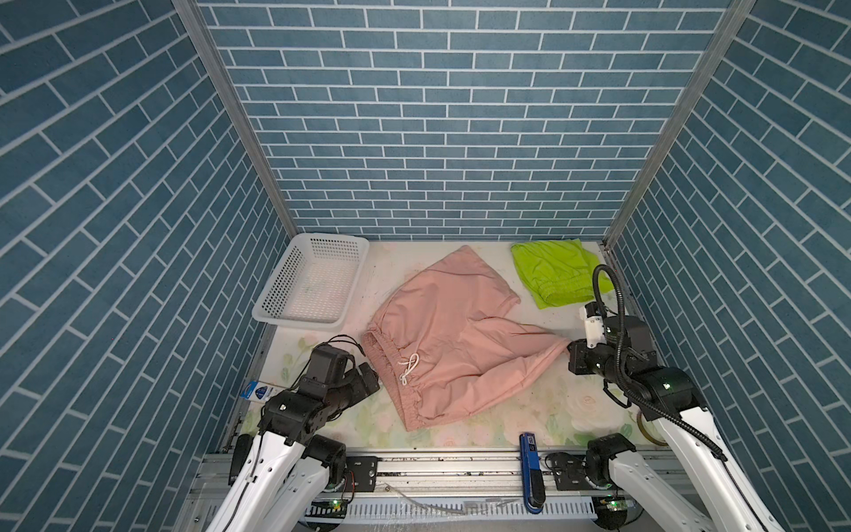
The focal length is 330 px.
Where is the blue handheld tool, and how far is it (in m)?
(528, 443), 0.765 m
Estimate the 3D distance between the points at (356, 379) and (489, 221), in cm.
75.7
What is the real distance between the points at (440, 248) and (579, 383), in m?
0.66
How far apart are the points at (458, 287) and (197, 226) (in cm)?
73.2
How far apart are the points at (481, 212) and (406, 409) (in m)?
0.70
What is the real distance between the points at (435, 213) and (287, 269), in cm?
53.8
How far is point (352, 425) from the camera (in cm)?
82.7
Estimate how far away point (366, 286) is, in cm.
111.7
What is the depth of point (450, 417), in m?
0.79
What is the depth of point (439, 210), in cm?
118.2
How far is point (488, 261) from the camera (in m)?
1.19
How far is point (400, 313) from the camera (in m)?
1.01
